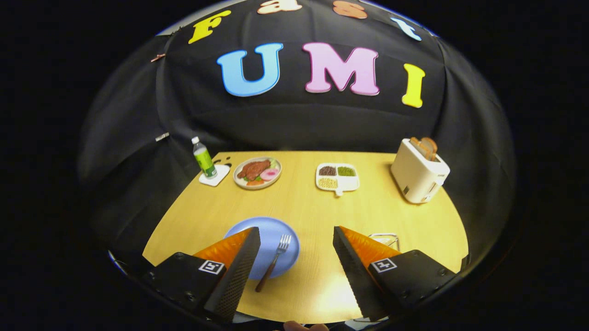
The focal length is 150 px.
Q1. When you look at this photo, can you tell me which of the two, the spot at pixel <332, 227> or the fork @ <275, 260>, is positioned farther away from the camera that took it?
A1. the spot at pixel <332, 227>

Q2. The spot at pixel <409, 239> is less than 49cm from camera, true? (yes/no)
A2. yes

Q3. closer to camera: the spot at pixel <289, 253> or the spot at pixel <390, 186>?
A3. the spot at pixel <289, 253>

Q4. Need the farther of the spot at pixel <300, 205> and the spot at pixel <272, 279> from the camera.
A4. the spot at pixel <300, 205>

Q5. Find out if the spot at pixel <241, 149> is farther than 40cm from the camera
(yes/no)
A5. yes

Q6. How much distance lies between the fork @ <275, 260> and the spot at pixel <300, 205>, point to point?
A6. 21.0cm

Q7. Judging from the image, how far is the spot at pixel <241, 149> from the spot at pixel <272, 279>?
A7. 76.4cm

